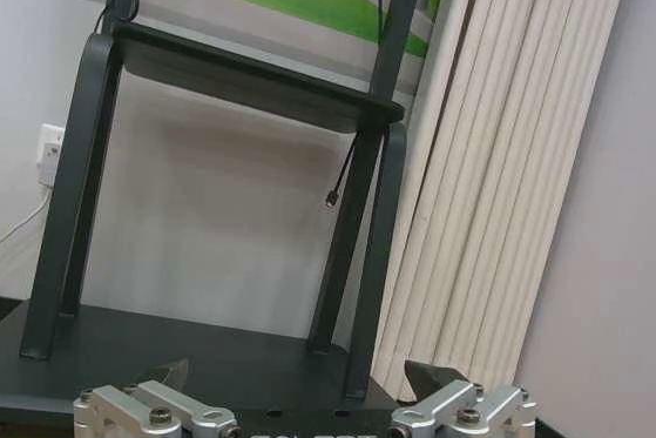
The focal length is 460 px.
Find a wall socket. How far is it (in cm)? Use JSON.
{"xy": [52, 134], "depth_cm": 92.8}
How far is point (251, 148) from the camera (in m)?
1.008
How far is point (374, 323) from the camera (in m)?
0.807
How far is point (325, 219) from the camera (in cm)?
106.6
